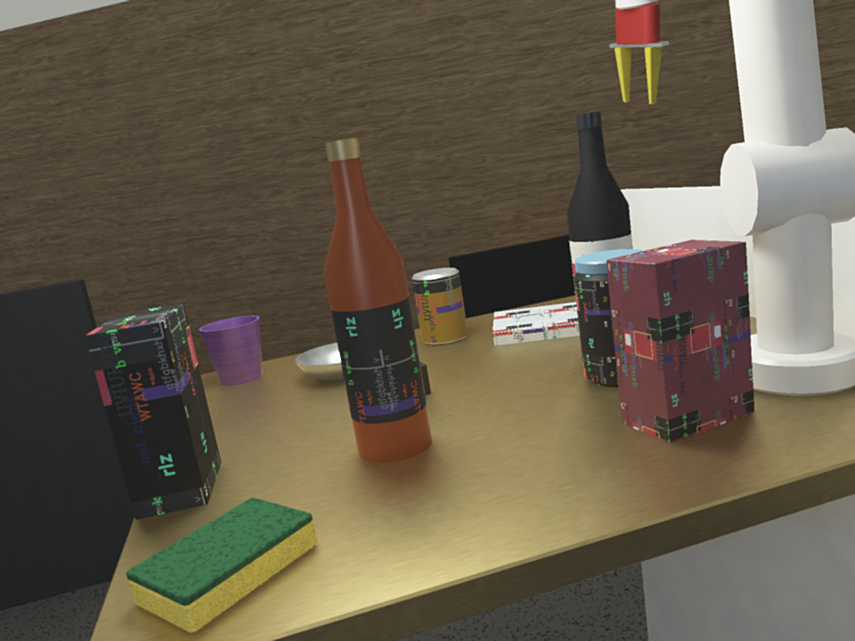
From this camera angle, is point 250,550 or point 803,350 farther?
point 803,350

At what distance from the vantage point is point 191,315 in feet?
14.919

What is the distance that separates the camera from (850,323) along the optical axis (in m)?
0.767

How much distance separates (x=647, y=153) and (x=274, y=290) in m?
2.462

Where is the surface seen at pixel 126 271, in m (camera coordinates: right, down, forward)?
(-2.065, -0.333, 4.558)

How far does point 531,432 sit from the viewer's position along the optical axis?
652mm

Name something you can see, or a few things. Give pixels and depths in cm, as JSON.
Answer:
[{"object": "bottle", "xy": [373, 321], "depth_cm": 60.4}, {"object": "cup", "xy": [234, 349], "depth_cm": 96.7}]

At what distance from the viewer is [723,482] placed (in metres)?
0.504

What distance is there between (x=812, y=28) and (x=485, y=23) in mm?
3450

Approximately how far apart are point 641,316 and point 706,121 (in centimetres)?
355.0

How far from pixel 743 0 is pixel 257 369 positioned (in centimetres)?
76.7

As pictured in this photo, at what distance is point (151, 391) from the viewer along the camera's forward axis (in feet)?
1.890

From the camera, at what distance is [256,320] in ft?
3.246

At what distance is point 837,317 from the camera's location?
78.2 cm

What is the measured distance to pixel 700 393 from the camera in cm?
58.6

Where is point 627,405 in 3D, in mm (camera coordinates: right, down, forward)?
(188, 80, 623)

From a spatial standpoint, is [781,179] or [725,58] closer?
[781,179]
